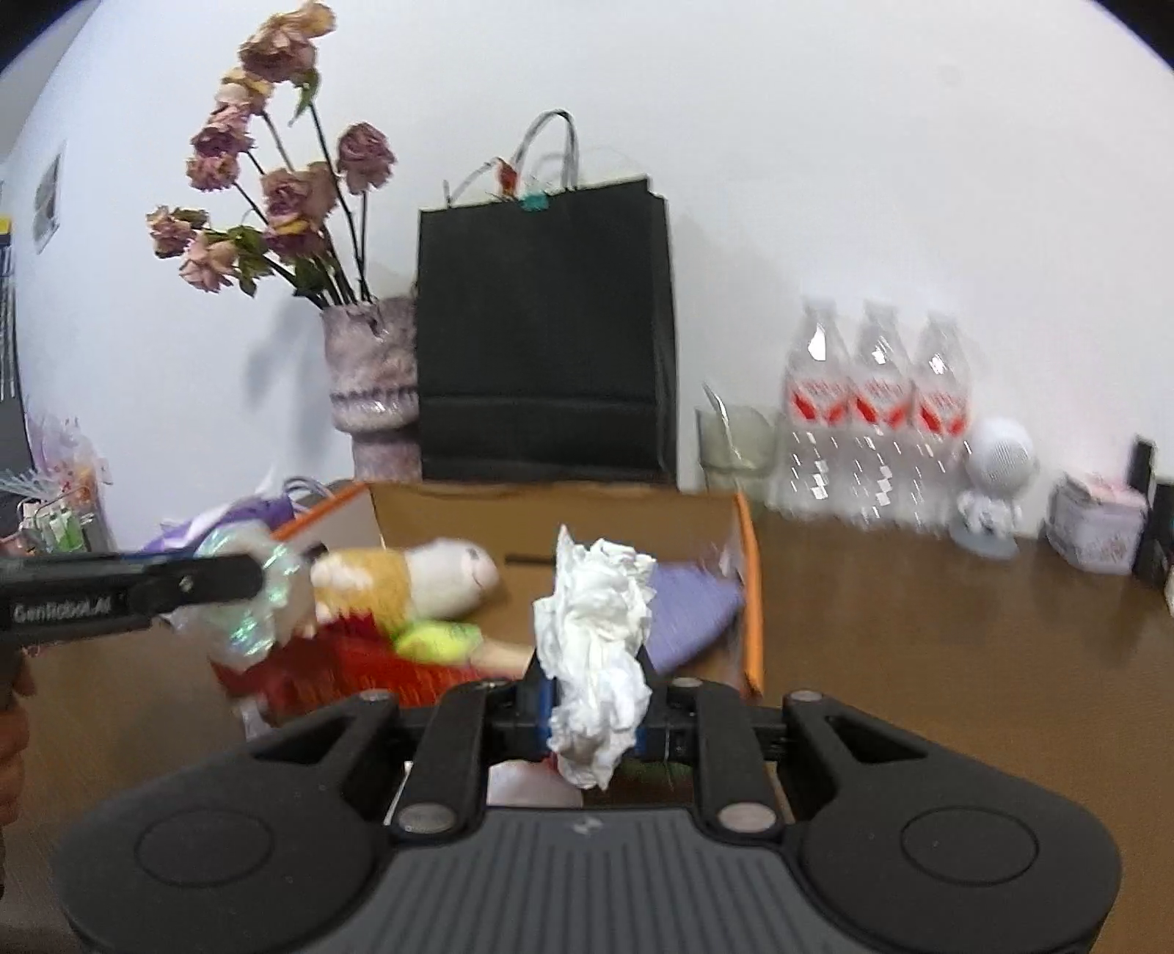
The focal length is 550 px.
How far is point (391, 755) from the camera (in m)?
0.081
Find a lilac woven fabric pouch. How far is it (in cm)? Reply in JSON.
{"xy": [682, 617], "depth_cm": 31.9}
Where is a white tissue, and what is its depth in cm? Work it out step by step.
Location: (596, 617)
Edge pixels: (537, 656), (636, 659)
Apparent span = sqrt((636 - 537)^2 + (659 - 656)^2) = 99 px
Actual span ≈ 2.0 cm
Distance = focal length * actual span / apparent span = 550 * 2.0 / 99 = 11.1 cm
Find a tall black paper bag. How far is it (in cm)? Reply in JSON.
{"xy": [544, 316], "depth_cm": 46.9}
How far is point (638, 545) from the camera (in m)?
0.427
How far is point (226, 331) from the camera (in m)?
0.760
